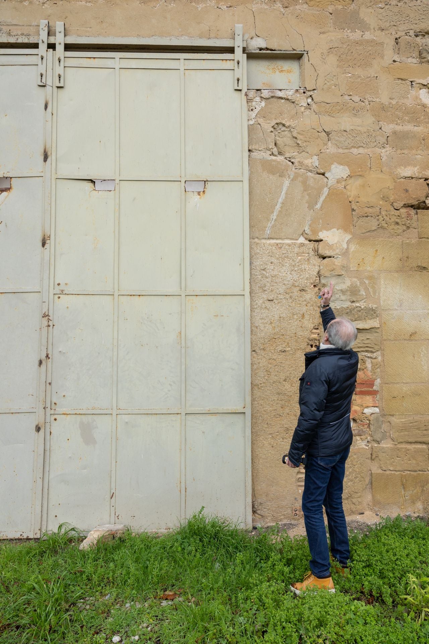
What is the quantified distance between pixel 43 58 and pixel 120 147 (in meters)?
0.94

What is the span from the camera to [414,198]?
3738 mm

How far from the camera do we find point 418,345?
3664 millimetres

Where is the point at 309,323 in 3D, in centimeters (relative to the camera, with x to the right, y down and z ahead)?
(78, 1, 362)

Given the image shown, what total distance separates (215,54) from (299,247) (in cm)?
173

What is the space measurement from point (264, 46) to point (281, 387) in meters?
2.84

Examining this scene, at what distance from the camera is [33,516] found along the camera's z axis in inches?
134

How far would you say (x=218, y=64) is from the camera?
12.1 ft

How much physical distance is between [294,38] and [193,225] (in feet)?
5.91

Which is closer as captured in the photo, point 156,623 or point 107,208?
point 156,623

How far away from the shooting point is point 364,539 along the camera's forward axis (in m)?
3.09

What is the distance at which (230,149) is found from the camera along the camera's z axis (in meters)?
3.66

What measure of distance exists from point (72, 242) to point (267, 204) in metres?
1.62

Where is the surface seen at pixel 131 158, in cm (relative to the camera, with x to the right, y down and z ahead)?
(-68, -134, 363)

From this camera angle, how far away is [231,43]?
3664 mm

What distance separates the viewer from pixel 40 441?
3.46 meters

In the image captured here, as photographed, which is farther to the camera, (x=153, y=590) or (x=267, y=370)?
(x=267, y=370)

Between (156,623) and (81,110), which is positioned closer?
(156,623)

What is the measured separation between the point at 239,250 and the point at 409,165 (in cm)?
163

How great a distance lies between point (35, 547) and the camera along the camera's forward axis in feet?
10.4

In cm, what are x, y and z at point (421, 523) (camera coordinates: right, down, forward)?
(157, 153, 337)
